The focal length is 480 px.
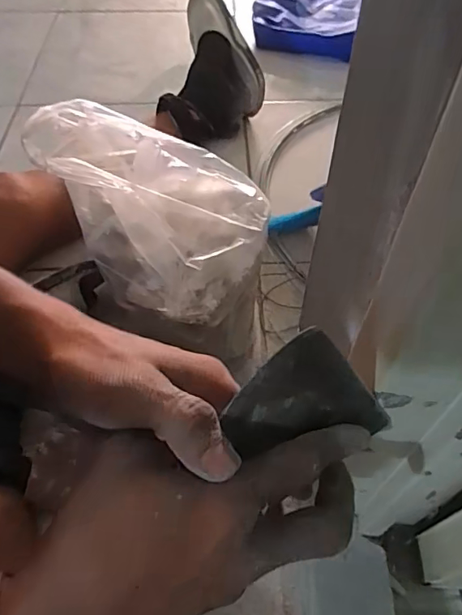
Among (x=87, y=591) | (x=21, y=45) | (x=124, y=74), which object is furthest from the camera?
(x=21, y=45)

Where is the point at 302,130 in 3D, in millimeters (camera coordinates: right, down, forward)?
(126, -310, 851)

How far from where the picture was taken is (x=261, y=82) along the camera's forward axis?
80.9 cm

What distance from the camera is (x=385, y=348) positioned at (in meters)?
0.201

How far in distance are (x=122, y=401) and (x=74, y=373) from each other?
27 millimetres

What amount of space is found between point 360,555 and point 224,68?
2.390 feet

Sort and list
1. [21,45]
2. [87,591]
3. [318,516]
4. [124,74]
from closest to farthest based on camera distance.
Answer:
1. [87,591]
2. [318,516]
3. [124,74]
4. [21,45]

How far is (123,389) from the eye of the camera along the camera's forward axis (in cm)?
18.7

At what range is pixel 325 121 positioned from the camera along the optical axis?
0.847m

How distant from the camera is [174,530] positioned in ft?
0.555

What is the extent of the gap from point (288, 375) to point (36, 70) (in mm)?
1065

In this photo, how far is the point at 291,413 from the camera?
202 millimetres

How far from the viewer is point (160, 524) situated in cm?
16.9

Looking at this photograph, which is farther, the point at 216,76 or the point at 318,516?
the point at 216,76

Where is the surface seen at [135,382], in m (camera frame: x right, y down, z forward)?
(-0.037, 0.030, 0.188)

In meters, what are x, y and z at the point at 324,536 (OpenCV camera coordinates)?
(0.039, 0.095, 0.194)

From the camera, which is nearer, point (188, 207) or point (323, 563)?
point (323, 563)

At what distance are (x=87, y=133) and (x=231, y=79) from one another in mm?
380

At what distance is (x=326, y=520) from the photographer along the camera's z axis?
0.197 m

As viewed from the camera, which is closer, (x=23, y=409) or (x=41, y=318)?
(x=41, y=318)

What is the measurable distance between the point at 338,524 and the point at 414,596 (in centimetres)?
27.8

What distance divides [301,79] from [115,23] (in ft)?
1.565

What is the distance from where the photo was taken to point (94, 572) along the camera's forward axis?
0.542ft
